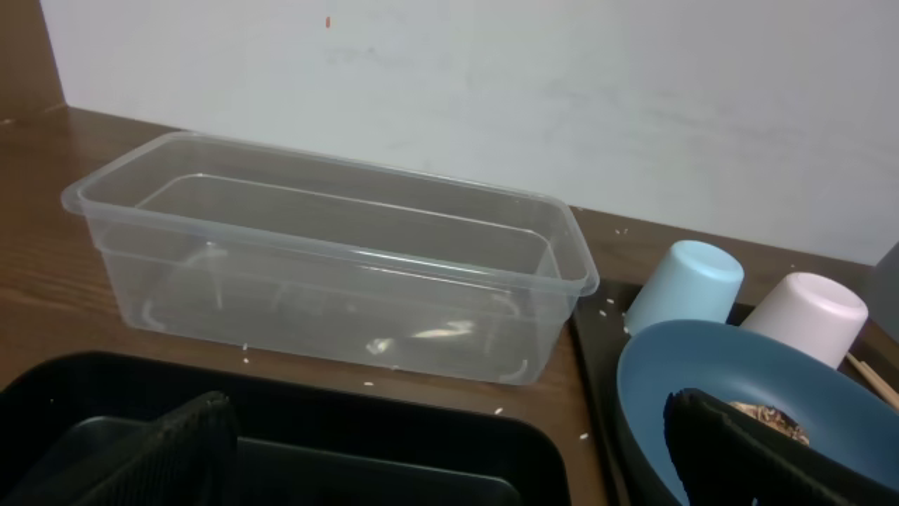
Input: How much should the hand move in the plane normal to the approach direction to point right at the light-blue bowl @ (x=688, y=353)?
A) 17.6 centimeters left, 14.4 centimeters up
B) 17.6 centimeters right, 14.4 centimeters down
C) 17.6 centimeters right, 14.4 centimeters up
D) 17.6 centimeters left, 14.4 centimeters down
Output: B
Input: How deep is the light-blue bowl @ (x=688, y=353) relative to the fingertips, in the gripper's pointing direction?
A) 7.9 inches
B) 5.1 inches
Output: A
